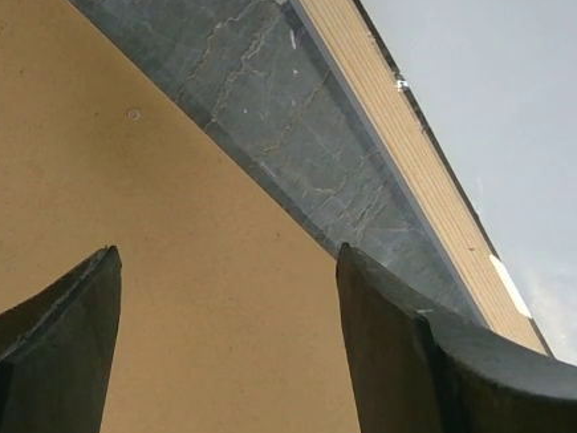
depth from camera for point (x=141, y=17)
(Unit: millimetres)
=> 219 mm
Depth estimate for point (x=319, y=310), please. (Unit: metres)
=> 0.269 m
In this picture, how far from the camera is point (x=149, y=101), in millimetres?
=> 213 mm
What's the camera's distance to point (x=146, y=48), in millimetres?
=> 224 mm
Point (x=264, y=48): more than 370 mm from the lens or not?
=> no
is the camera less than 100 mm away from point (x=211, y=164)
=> no
